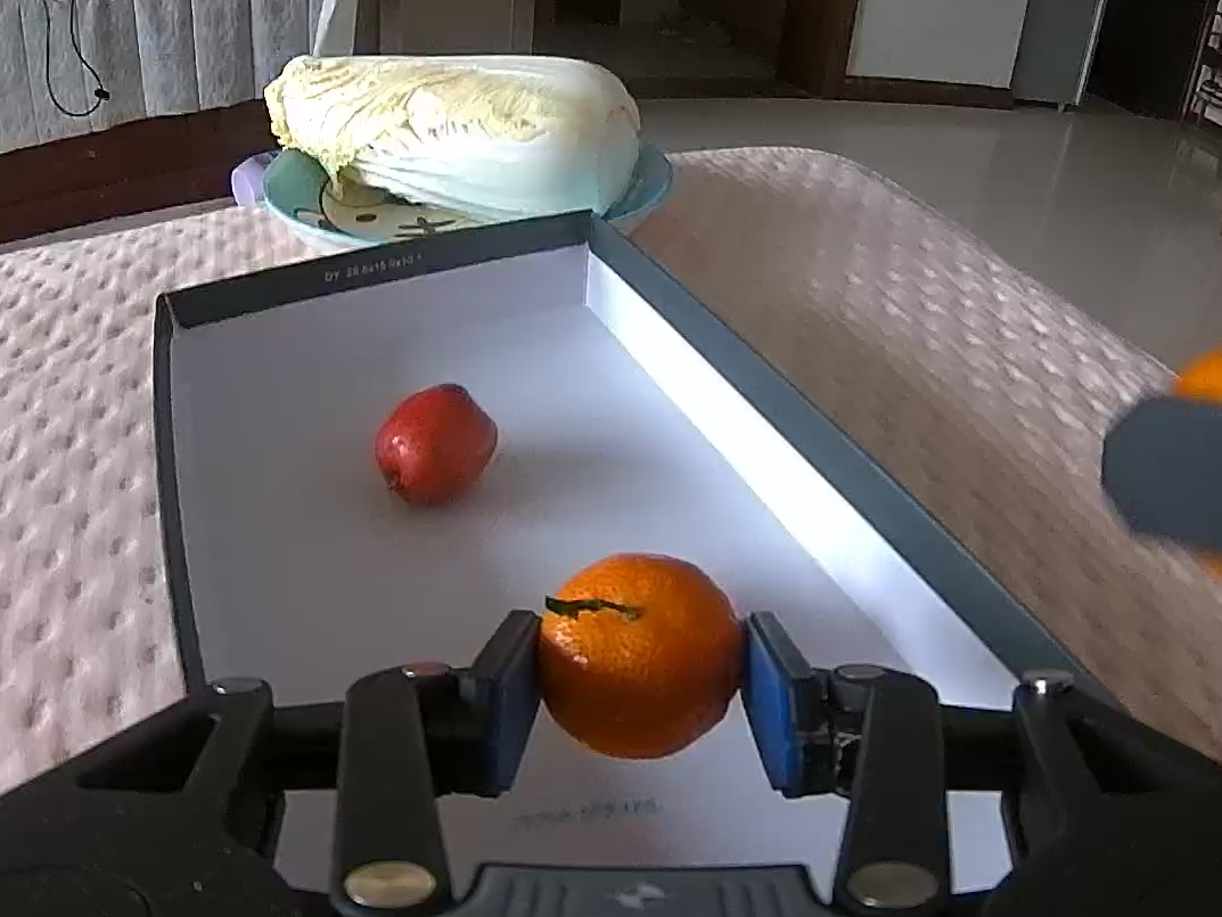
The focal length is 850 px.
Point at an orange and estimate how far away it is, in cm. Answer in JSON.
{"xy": [642, 646], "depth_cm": 13.6}
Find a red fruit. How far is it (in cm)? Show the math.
Pixel: (433, 445)
Endpoints: (392, 489), (477, 404)
Apparent span = √((477 - 392)² + (489 - 404)²) = 120 px
Physical span ≈ 3.5 cm
Depth = focal length · physical span / apparent span = 850 · 3.5 / 120 = 24.8 cm
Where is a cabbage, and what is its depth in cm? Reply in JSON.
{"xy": [497, 137], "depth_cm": 36.1}
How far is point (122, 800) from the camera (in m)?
0.063
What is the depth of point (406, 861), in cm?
6.2
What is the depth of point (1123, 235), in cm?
200.6
